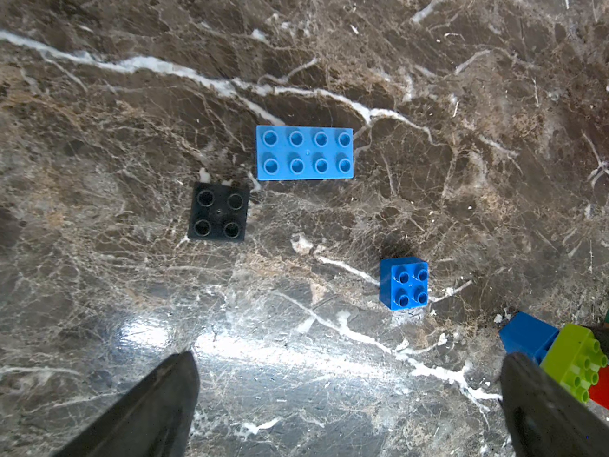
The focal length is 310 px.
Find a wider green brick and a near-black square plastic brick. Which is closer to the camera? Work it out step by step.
Wider green brick: at (573, 362), depth ≈ 23.8 cm
Near-black square plastic brick: at (217, 221), depth ≈ 18.6 cm
Depths: 18.6 < 23.8
Answer: near-black square plastic brick
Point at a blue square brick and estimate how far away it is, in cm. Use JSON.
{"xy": [527, 335], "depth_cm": 27.6}
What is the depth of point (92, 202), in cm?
18.0
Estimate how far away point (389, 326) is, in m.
0.253
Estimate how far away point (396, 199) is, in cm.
24.8
